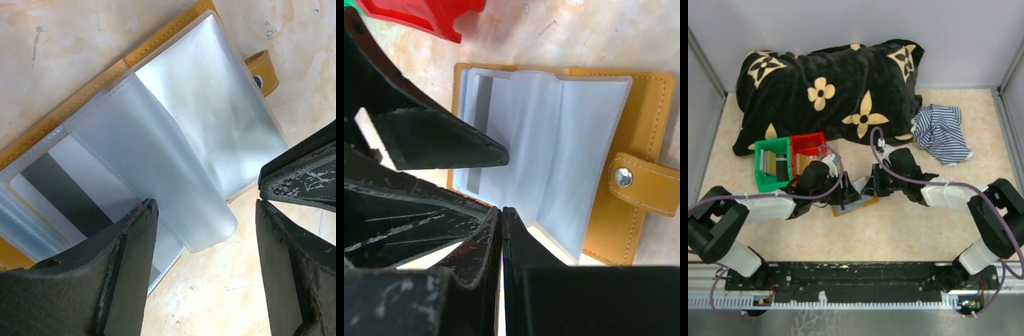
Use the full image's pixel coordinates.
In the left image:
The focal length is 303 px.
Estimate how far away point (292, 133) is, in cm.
23.1
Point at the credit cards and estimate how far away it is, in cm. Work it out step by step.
Pixel: (54, 190)
Edge pixels: (46, 220), (100, 162)
Apparent span = √((100 - 46)² + (220 - 162)²) = 79 px
Real span ≈ 3.2 cm
Distance from the camera = focal length × real span / apparent span = 303 × 3.2 / 79 = 12.3 cm
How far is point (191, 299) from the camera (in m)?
0.190
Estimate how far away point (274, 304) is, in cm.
10.7
